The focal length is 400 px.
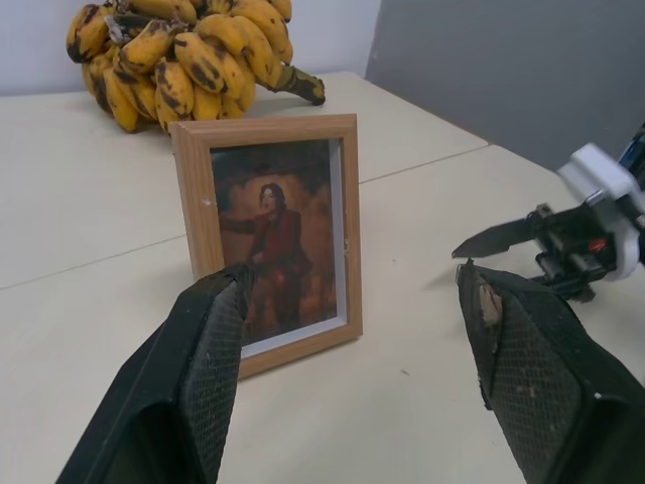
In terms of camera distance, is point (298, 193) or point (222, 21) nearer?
point (298, 193)

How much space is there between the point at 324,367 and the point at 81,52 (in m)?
0.480

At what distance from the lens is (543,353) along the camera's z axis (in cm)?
6.6

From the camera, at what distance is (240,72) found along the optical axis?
47.6cm

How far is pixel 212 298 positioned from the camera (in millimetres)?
78

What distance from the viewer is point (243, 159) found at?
0.229 metres

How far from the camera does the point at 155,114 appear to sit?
48.7 centimetres

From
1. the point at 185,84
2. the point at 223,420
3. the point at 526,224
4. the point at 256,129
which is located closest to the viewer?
the point at 223,420

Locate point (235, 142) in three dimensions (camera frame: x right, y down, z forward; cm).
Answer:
(-4.9, -5.6, 22.2)

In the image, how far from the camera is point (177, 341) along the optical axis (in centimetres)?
6.7

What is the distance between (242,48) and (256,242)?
0.326m

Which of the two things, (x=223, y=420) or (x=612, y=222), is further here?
(x=612, y=222)

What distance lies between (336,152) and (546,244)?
19.1 cm

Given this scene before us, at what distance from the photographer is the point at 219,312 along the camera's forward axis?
7.9 cm

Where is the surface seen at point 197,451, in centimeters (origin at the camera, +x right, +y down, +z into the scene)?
(-2.0, 3.4, 6.4)

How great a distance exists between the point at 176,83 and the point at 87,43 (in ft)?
0.458

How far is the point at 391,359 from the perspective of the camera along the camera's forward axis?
0.981 feet

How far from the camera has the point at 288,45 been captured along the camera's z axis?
55.4cm

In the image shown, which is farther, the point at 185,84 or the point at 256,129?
the point at 185,84

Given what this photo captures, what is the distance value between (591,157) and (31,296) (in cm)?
40.1

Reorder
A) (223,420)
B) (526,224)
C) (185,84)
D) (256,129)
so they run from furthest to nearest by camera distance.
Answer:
(185,84), (526,224), (256,129), (223,420)

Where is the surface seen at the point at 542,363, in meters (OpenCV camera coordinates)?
(0.037, 0.020, 0.066)

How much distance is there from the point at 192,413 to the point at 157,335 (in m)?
0.016
